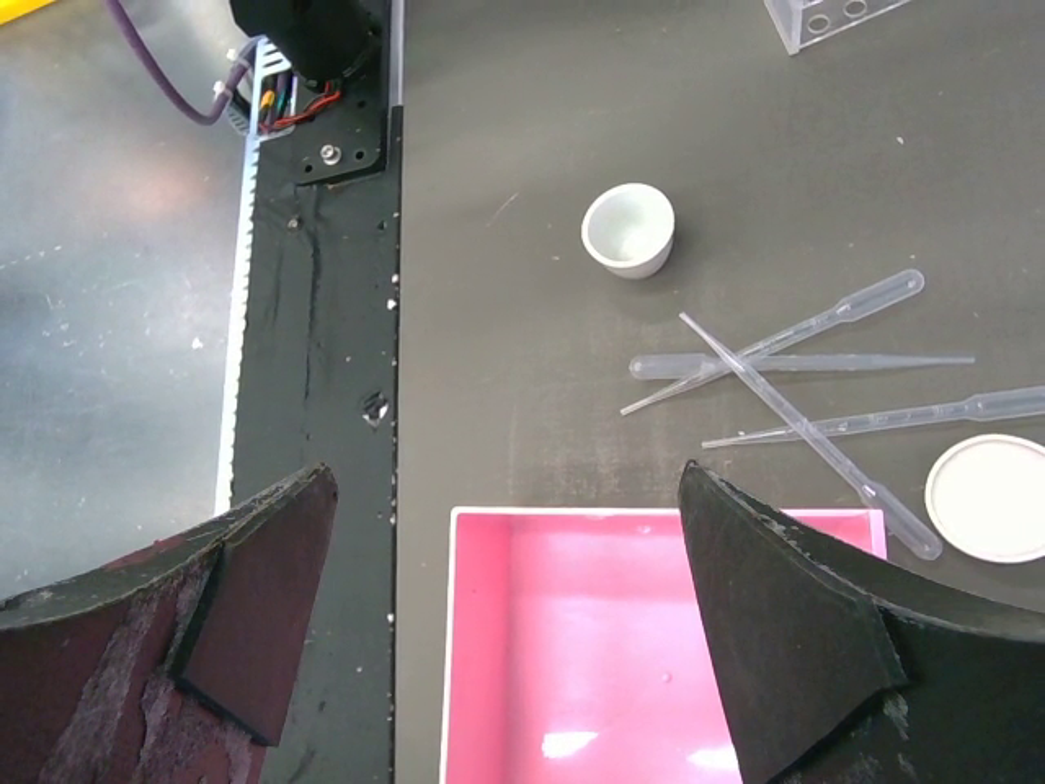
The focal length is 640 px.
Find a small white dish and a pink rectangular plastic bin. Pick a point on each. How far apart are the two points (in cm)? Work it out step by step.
Small white dish: pixel (629, 224), depth ≈ 33.9 cm
Pink rectangular plastic bin: pixel (582, 678), depth ≈ 31.1 cm
Gap across the image ≈ 23.0 cm
Depth gap = 33.9 - 31.1 = 2.8 cm
Distance = √(gap across the image² + depth gap²) = √(23.0² + 2.8²) = 23.2 cm
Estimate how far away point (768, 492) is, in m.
0.305
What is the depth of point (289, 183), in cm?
44.6
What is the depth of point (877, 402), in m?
0.298
